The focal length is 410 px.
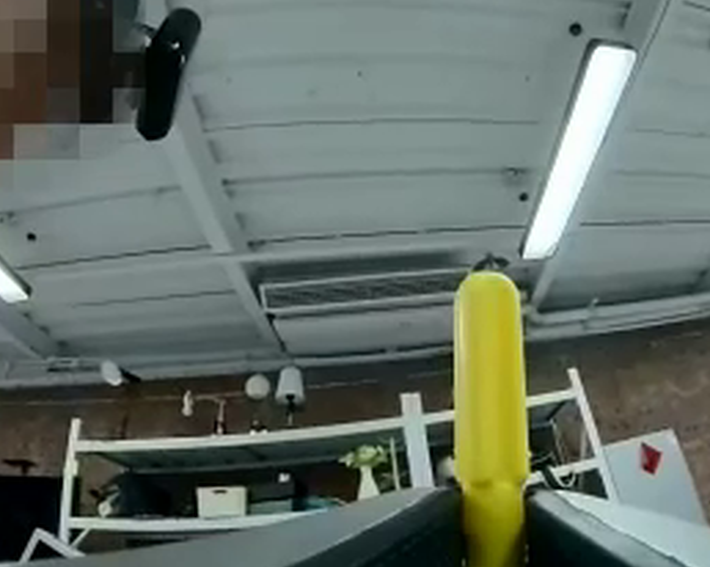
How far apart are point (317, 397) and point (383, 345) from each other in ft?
2.082

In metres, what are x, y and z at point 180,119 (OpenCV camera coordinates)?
(-0.773, -0.686, 1.790)

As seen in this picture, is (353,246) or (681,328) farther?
(681,328)

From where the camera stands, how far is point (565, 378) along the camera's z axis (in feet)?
9.655

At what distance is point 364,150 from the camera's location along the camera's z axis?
2.112m

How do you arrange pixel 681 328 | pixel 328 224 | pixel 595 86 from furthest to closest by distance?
pixel 681 328
pixel 328 224
pixel 595 86

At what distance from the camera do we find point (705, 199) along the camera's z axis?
2.296 meters

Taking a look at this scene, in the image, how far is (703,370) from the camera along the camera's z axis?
9.009ft

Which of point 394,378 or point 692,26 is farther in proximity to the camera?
point 394,378

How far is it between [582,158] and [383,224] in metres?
1.282

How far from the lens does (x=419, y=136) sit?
203.6cm

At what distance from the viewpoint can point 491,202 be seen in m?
2.402

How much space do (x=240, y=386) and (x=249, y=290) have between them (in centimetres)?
93.4

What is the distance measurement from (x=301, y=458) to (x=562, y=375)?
2055 mm

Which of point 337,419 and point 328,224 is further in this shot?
point 337,419

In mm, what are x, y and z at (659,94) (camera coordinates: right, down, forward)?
(1525, -1039, 1686)

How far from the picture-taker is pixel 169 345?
364.3 centimetres

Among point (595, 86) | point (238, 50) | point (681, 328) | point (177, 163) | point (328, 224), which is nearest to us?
point (595, 86)

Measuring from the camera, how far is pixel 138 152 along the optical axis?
210.5 centimetres

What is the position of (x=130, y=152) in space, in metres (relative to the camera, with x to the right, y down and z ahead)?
(-1.156, -0.642, 2.103)

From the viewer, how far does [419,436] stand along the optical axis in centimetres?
217.5

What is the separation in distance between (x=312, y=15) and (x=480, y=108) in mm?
873

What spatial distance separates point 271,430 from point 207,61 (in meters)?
2.288
